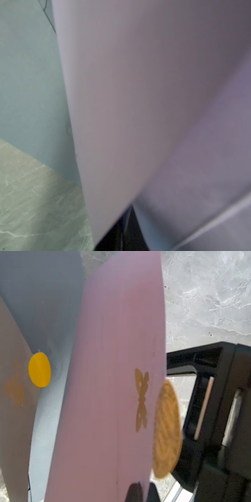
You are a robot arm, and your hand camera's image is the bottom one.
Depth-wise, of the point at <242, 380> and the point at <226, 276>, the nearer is the point at <242, 380>.
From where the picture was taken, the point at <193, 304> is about 32.9 centimetres away.
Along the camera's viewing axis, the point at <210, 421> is 11.4 centimetres out.
